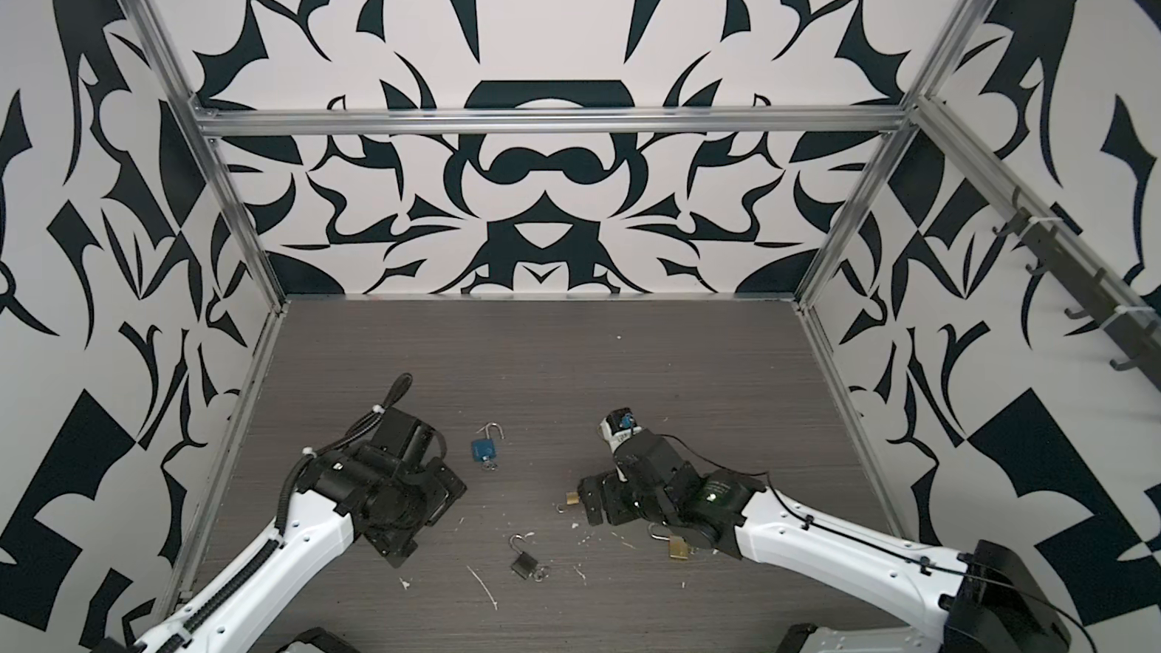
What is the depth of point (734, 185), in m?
1.08
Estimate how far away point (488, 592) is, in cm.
84.9
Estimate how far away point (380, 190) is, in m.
1.08
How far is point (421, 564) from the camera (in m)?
0.88
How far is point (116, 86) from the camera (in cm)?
80.1
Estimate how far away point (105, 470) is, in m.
0.77
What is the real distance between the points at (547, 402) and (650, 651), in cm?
45.1
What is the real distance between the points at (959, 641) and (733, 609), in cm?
45.2
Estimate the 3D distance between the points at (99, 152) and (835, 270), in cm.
132.1
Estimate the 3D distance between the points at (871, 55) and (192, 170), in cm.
115.2
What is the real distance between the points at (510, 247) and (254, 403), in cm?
60.1
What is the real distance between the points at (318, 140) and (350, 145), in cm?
5.5
